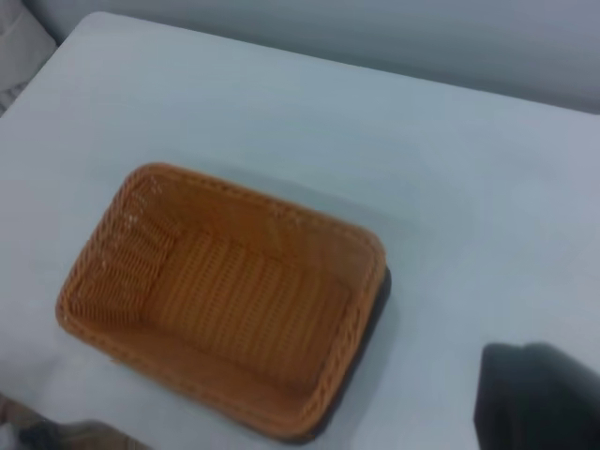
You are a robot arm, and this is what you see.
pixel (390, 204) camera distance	702 millimetres
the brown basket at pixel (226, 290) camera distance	629 millimetres
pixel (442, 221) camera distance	673 millimetres
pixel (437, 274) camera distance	639 millimetres
